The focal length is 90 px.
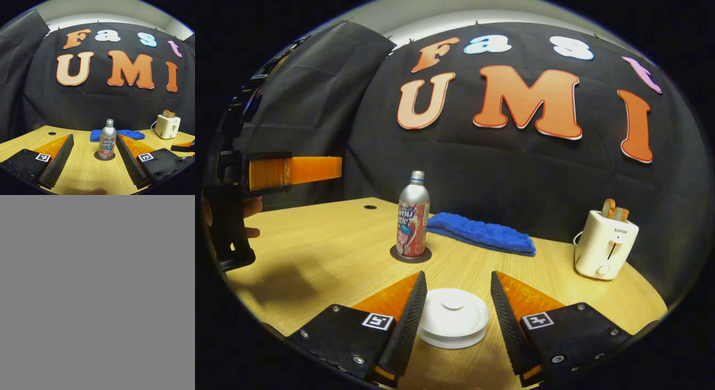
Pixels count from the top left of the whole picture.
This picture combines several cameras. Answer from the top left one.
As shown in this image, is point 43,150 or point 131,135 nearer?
point 43,150

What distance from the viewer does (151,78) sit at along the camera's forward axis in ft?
1.683

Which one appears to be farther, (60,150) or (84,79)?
(84,79)

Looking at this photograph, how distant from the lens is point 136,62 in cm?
52.8

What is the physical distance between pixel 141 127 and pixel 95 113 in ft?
1.224

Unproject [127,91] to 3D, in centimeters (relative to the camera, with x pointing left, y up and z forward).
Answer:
(-19.2, 4.3, 53.1)

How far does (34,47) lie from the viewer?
1.968 ft

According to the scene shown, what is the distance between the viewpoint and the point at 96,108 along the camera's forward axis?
553 mm

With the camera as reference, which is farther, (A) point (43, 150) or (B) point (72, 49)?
(B) point (72, 49)

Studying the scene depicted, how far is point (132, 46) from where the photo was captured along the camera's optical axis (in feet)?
1.799

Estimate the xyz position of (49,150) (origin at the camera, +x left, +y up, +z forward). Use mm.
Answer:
(60, -77, 78)

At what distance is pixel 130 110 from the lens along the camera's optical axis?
0.542m

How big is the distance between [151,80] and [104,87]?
34.1 cm

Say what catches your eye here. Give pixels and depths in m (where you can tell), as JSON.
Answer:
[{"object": "dark round coaster", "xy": [104, 159], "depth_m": 0.248}, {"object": "silver water bottle", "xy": [107, 141]}]

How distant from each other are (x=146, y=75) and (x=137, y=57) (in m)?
0.172

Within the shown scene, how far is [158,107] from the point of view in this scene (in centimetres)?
53.0

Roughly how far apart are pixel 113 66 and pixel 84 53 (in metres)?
0.254

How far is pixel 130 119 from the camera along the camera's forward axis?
1.809ft
